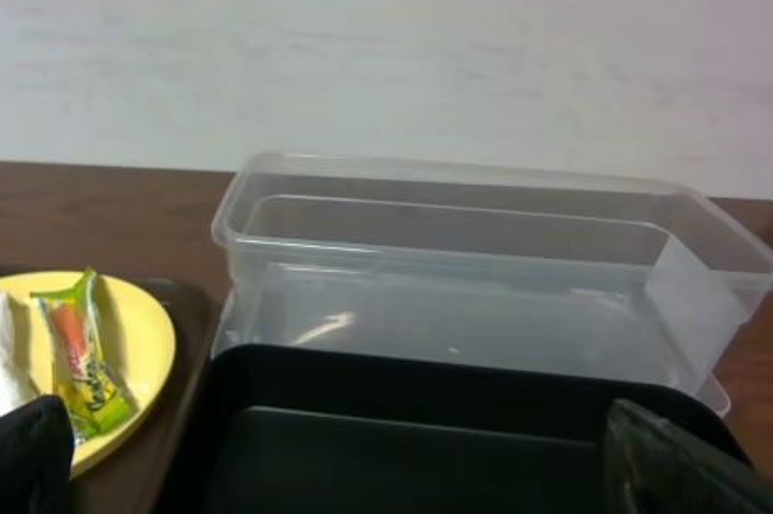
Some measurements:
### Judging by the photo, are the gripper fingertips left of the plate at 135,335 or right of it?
right

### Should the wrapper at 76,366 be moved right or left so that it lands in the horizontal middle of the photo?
right

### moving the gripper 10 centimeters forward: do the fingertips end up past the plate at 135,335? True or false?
false

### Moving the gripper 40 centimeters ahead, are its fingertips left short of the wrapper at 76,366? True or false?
false

